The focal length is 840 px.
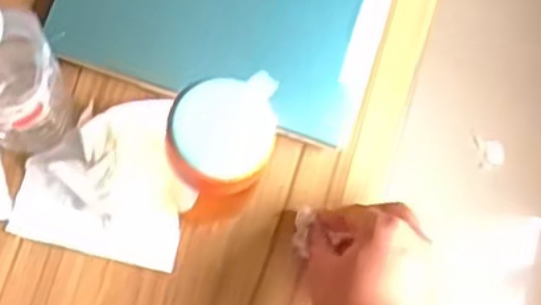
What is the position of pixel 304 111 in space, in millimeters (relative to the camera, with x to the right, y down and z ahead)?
(26, -33, 675)

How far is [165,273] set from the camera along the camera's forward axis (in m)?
0.643

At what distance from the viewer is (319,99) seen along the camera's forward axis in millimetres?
673

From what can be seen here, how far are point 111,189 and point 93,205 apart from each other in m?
0.018

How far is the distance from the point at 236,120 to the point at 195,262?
20.2 centimetres

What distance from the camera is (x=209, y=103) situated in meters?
0.477

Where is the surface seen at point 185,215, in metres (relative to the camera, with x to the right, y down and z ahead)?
(-0.066, 0.049, 0.650)

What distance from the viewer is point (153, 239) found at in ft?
2.110

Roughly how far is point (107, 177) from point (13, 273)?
0.337 feet

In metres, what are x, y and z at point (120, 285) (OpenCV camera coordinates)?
(-0.114, 0.102, 0.639)

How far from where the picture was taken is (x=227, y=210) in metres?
0.658

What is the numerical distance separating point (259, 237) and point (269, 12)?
17.9 cm

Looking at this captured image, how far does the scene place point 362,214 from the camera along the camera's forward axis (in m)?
0.595

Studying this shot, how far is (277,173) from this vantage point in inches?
26.29

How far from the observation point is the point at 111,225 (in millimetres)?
636

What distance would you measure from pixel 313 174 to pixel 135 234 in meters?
0.147

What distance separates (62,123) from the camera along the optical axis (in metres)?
0.657
